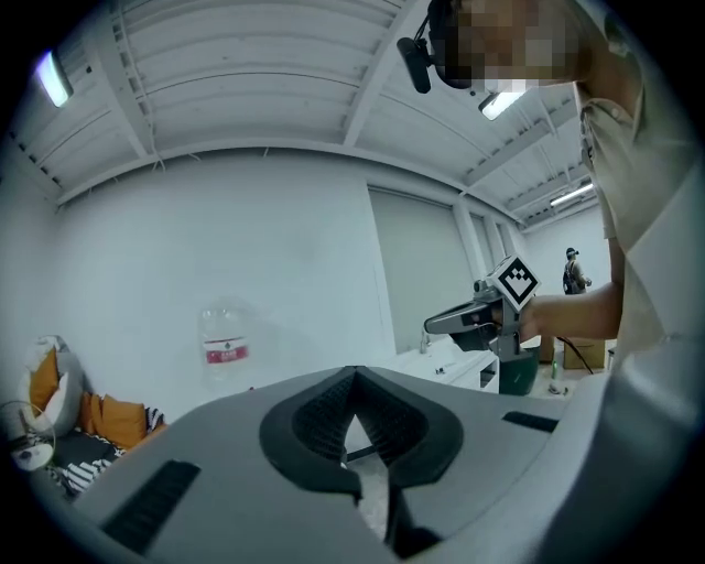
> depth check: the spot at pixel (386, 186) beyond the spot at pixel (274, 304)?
Yes.
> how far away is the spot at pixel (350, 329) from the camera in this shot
Around 1.21 m.
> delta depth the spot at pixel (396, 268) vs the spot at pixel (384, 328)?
Around 0.32 m.
